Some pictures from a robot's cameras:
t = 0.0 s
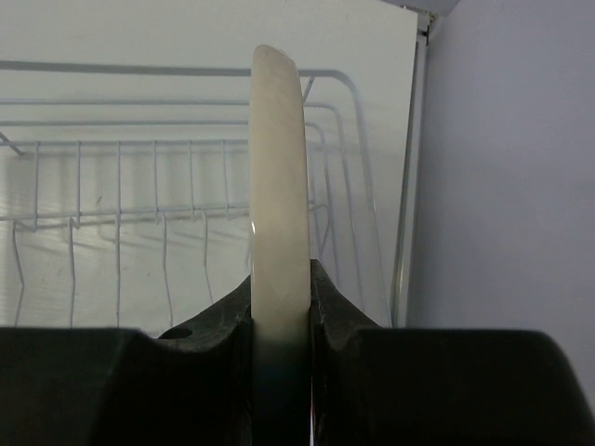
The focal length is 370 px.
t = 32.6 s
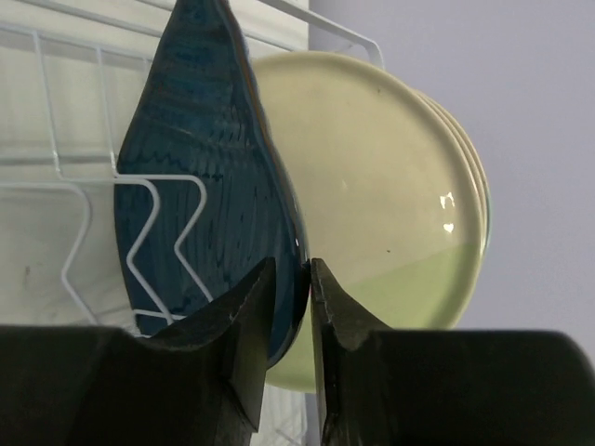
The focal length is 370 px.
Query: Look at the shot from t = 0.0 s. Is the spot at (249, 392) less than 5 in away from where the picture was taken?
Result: Yep
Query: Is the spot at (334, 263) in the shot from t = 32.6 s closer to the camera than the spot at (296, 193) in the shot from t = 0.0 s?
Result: Nope
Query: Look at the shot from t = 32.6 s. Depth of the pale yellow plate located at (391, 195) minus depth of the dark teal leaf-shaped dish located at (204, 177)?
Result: About 2.0 in
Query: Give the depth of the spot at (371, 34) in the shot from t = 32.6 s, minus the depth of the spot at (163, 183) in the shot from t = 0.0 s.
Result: 2.9 in
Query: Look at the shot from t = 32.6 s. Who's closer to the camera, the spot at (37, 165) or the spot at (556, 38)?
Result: The spot at (37, 165)
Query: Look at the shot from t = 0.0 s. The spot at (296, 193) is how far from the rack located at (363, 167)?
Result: About 11.7 in
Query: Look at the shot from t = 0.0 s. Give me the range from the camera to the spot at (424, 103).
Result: About 17.6 in
